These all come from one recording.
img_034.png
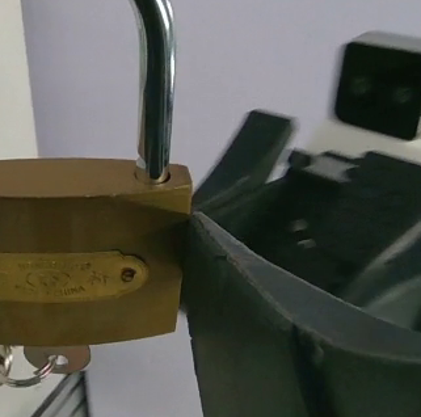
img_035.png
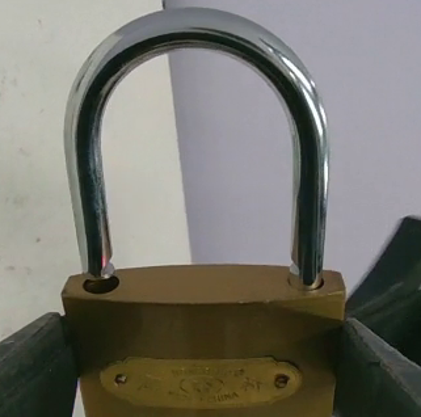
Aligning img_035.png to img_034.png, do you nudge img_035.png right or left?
Left.
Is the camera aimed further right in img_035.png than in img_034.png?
No.
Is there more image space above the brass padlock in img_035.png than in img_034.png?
Yes.
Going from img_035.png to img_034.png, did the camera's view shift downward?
Yes.
